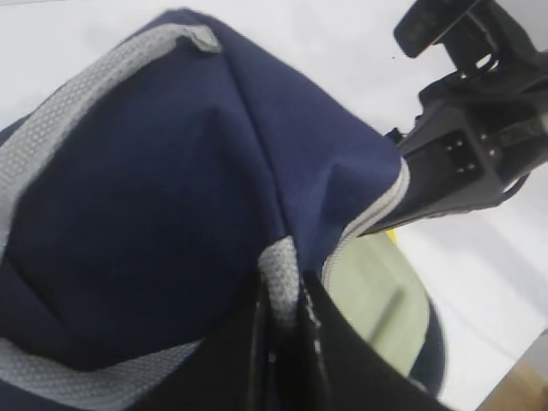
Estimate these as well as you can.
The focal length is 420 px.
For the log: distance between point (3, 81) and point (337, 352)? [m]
I'd say 0.469 m.
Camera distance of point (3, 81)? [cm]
Roughly 42.1 cm.
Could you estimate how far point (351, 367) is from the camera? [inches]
That's 2.9 in.
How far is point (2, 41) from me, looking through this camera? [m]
It's 0.440 m away.
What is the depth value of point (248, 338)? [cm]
8.2 cm or so.
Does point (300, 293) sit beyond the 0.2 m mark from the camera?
nope
